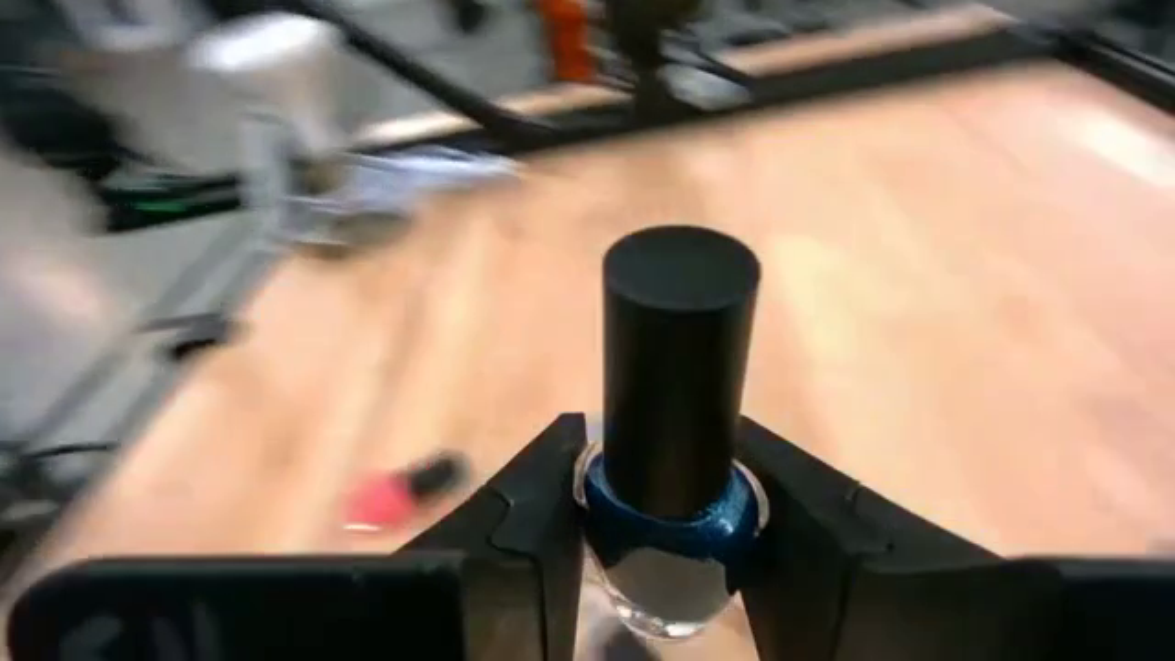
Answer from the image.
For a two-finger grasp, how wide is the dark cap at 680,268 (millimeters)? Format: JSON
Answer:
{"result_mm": 16}
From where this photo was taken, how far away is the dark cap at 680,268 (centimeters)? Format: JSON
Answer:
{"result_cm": 6.6}
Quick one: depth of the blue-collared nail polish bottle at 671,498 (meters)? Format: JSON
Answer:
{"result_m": 0.073}
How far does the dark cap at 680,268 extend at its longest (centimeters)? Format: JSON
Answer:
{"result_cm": 3.6}
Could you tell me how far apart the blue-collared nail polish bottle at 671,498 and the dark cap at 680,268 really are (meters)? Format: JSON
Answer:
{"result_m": 0.028}
